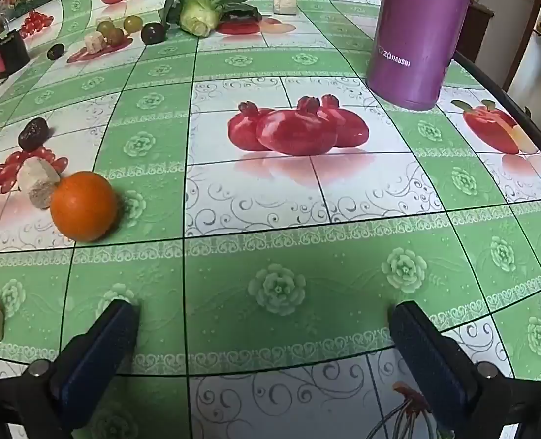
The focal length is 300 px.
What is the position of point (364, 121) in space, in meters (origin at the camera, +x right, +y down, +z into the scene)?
(0.062, -0.064, 0.186)

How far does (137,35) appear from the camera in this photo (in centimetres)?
29.4

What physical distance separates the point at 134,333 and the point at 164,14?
31.0 centimetres

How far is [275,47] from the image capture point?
25.3 cm

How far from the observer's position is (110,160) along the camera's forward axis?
0.522 feet

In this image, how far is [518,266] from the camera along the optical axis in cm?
12.4

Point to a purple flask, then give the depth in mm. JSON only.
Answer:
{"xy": [423, 3], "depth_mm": 139}

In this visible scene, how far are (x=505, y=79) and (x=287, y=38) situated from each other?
1.470 metres

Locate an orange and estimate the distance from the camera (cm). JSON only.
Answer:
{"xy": [83, 206], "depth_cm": 10.9}

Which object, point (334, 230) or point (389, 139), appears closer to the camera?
point (334, 230)

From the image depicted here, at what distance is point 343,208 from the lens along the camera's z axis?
14.3cm

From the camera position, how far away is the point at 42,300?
10.8 cm

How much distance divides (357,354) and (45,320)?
0.133 metres

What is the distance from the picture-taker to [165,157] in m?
0.161

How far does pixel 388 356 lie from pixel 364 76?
21.7 centimetres

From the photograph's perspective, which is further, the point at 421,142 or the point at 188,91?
the point at 188,91

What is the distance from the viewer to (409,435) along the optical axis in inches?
3.20

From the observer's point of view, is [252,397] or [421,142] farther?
[421,142]

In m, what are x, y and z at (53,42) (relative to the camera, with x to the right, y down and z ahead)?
(-0.345, -0.285, 0.328)
